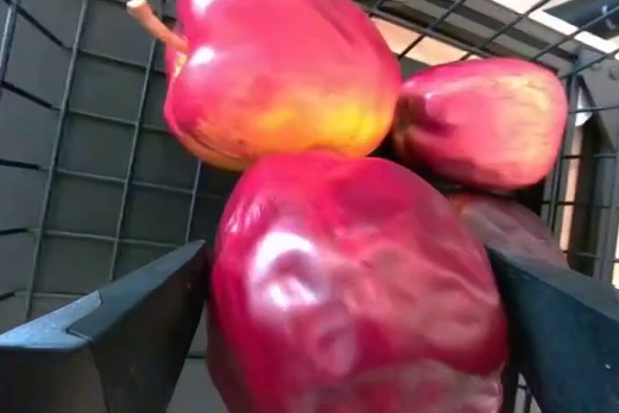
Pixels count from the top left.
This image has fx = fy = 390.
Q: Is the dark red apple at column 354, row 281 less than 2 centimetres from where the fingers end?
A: nope
